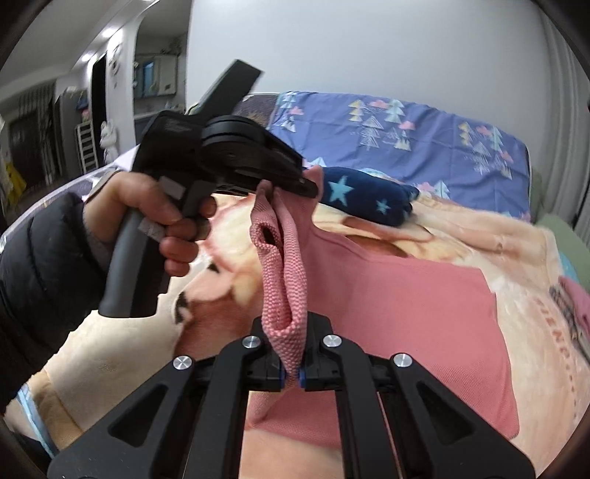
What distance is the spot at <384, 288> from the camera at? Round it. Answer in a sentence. From the viewpoint of this photo, the spot at <384, 288> is 26 cm away.
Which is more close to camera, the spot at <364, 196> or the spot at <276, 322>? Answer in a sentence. Comparing how far the spot at <364, 196> and the spot at <276, 322> are from the camera, the nearer is the spot at <276, 322>.
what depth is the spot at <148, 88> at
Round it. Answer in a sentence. The camera is separated from the spot at <148, 88> by 256 cm.
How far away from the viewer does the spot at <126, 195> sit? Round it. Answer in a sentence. The spot at <126, 195> is at a depth of 11 cm.
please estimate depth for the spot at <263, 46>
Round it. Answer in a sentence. The spot at <263, 46> lies at roughly 113 cm from the camera.
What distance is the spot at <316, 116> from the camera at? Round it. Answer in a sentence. The distance from the camera to the spot at <316, 116> is 108 cm.
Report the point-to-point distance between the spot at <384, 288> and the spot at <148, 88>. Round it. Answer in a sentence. In the real scene, the spot at <384, 288> and the spot at <148, 88> are separated by 429 cm, point to point.
